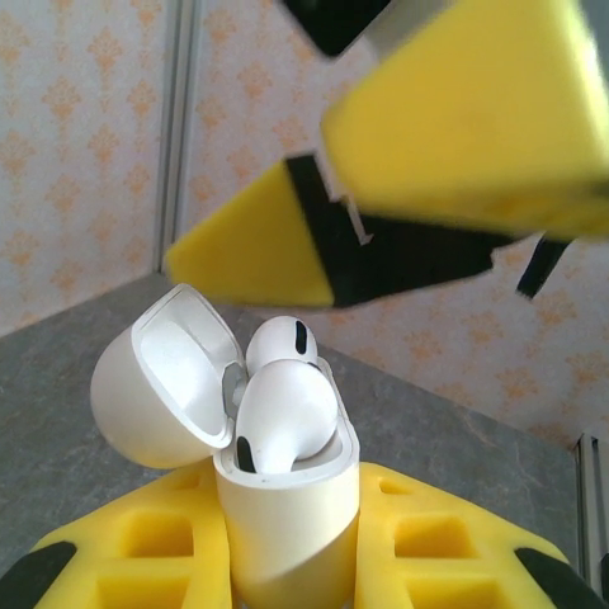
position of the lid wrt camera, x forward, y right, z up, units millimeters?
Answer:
(65, -16, -10)
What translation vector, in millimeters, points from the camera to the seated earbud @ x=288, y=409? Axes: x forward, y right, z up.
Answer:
(69, 0, -14)
